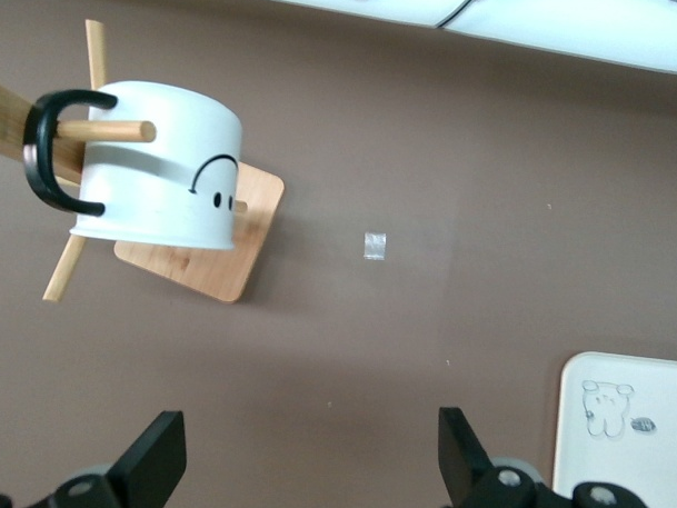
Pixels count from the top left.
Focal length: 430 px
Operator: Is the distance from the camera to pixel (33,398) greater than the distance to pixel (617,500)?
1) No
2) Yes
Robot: 2
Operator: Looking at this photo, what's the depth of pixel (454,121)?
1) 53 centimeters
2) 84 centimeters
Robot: 1
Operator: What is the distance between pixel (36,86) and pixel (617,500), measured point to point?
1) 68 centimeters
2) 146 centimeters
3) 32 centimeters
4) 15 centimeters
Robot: 1
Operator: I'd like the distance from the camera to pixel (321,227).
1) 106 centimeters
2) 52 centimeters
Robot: 2
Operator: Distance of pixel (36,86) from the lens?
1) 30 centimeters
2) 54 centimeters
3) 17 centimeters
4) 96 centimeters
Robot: 2
